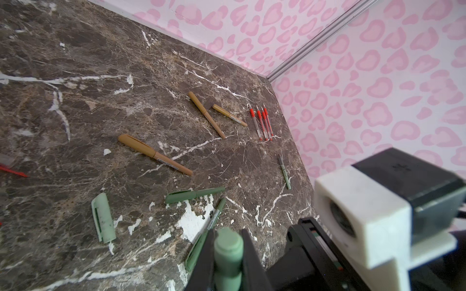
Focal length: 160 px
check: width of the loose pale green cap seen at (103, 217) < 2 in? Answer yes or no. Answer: yes
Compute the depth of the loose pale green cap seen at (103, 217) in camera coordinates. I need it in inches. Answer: 8.2
